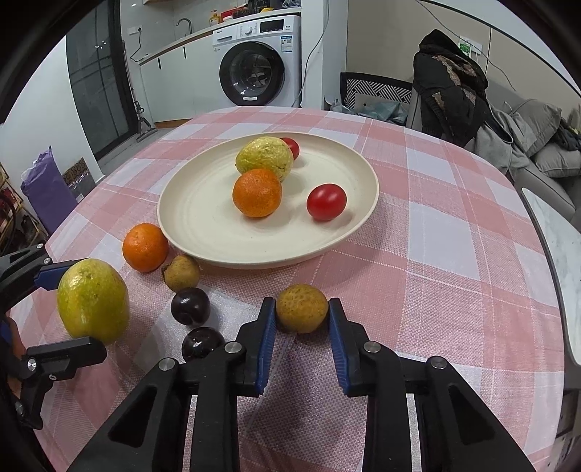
Prompt: Vertical direction only, in the image: which way is the small round brown-green fruit at <301, 305> from the cream plate at <198, 217>, up or down?
Response: down

Prompt: The small round brown-green fruit at <301, 305> is the target. Which way does the cream plate at <198, 217> have to move in the image to reach it, right or left?
Response: right

Prompt: What camera-frame translation would place the small round brown-green fruit at <301, 305> exactly where the washer at <273, 66> is (left/right, up/down, forward/back)? Give it in centimetres.
Response: 15.6 to the left / 109.5 up / 83.9 forward

Prompt: If the fingers spread to 5 cm, is the cherry tomato at <327, 200> too wide for them? Write 1 for yes and 0 for no.
Response: 0

